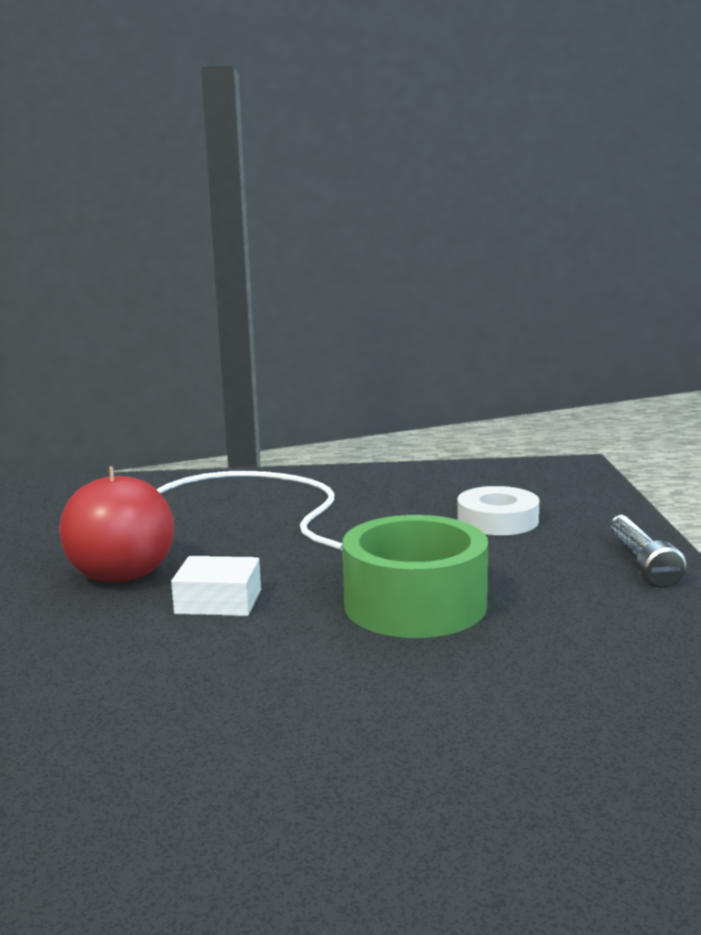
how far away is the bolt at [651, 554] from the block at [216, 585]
30.2 cm
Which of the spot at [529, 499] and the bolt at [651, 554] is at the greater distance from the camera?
The spot at [529, 499]
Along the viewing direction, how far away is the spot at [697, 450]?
347.4 cm
